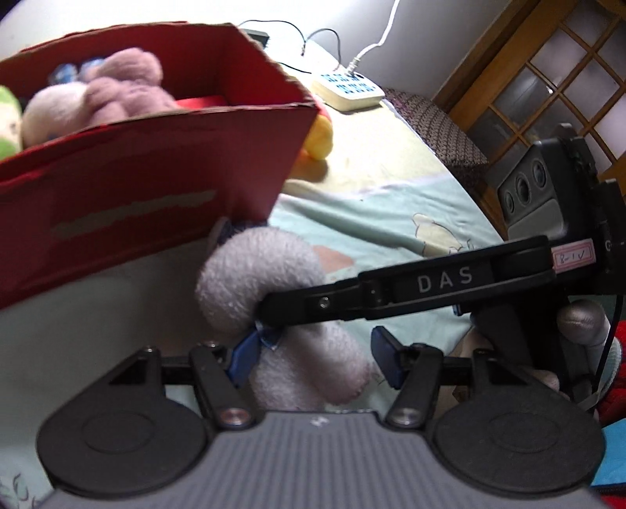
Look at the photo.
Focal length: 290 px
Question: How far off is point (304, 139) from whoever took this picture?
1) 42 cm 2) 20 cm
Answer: 2) 20 cm

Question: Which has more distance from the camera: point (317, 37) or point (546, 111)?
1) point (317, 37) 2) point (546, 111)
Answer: 2) point (546, 111)

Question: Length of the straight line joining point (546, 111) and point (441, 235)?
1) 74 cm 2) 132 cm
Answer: 2) 132 cm

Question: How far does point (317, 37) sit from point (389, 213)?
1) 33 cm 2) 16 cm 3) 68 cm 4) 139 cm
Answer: 3) 68 cm

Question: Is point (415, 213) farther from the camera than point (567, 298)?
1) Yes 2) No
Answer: 1) Yes

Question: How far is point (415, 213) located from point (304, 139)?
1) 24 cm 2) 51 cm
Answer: 1) 24 cm

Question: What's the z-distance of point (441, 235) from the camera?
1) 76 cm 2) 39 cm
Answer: 2) 39 cm

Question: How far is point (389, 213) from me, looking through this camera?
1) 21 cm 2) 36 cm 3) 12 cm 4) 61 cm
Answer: 2) 36 cm

